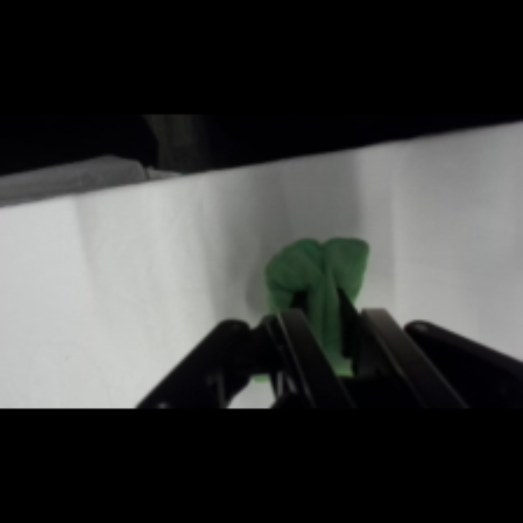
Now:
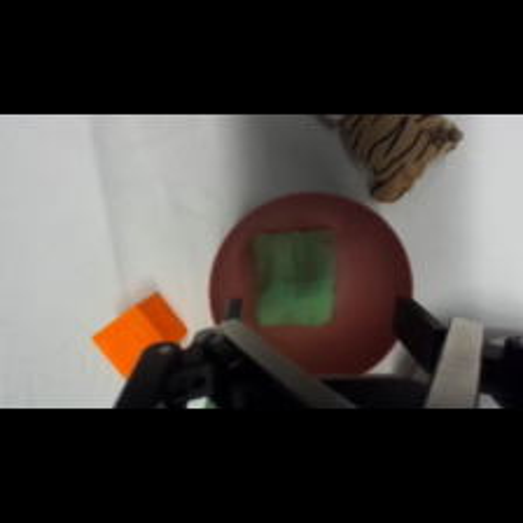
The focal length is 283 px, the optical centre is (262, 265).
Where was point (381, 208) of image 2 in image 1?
out of view
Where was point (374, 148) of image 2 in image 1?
out of view
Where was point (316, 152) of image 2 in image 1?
out of view
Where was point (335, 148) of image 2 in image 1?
out of view
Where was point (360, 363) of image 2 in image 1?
out of view
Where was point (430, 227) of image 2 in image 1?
out of view
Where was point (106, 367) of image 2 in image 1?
out of view
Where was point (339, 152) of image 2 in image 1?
out of view
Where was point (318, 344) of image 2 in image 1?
out of view
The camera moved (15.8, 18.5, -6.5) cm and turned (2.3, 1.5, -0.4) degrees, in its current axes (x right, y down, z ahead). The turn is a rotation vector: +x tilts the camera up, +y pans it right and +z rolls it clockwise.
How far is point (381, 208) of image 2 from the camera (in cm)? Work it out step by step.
Same point in image 1: out of view, so can't triangulate
Depth ~ 28.6 cm
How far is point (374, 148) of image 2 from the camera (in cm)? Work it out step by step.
Same point in image 1: out of view, so can't triangulate
Depth ~ 22.8 cm
